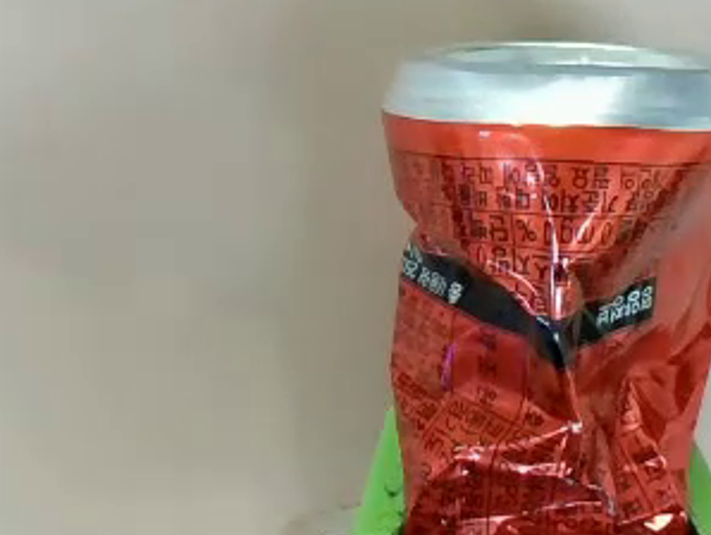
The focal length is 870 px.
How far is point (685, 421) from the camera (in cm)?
11.7
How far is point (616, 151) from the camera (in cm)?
10.7
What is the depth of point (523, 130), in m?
0.107
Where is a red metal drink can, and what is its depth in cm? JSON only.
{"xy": [571, 177], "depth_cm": 10.7}
